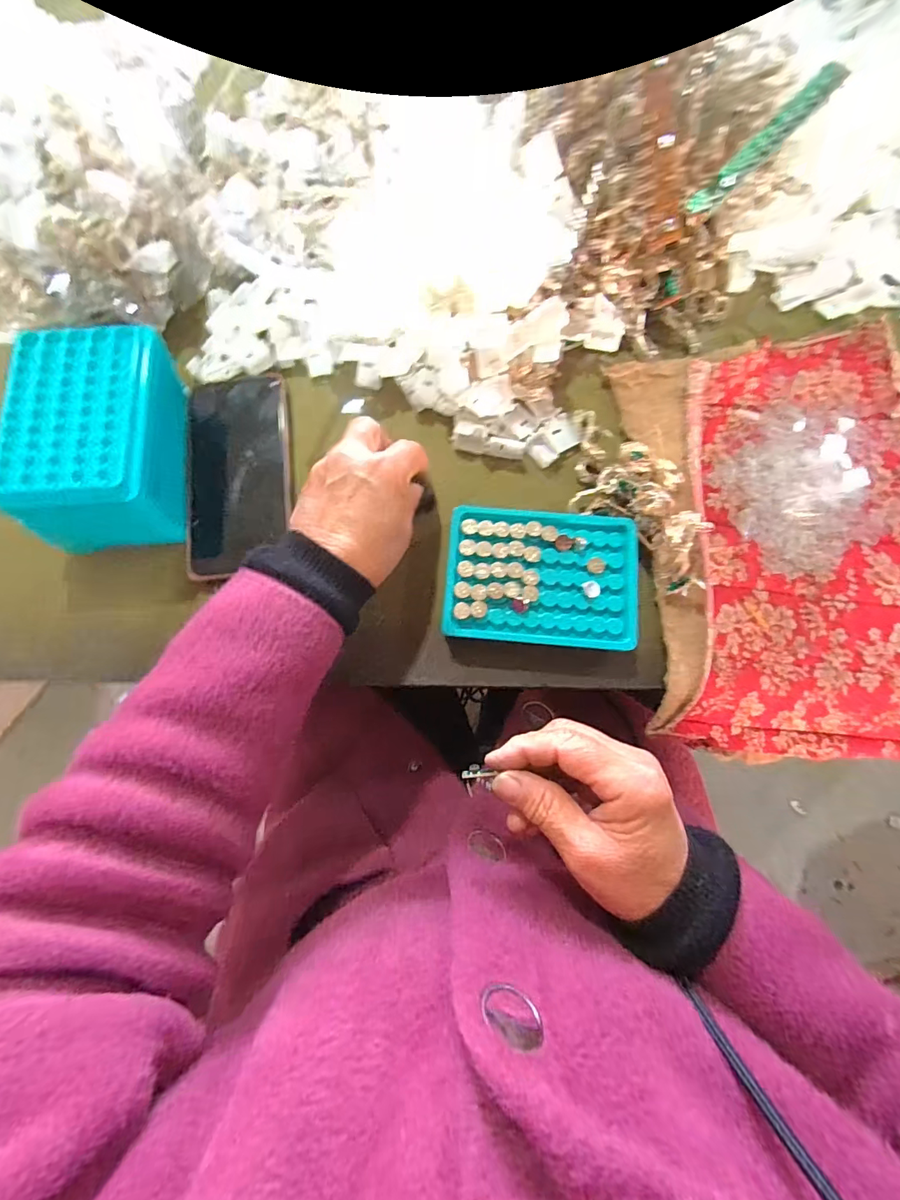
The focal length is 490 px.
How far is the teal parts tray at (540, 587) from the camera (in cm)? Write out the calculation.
Edges: (445, 579), (639, 579)
True size ≈ 13.9 cm
Size in pixels = 639 − 445 = 194 px
Depth = focal length × true size / size in pixels = 490 × 13.9 / 194 = 35.1 cm
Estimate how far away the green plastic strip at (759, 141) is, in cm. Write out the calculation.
Edges: (690, 217), (844, 65)
True size ≈ 15.8 cm
Size in pixels = √((844 − 690)² + (217 − 65)²) = 216 px
Depth = focal length × true size / size in pixels = 490 × 15.8 / 216 = 35.8 cm
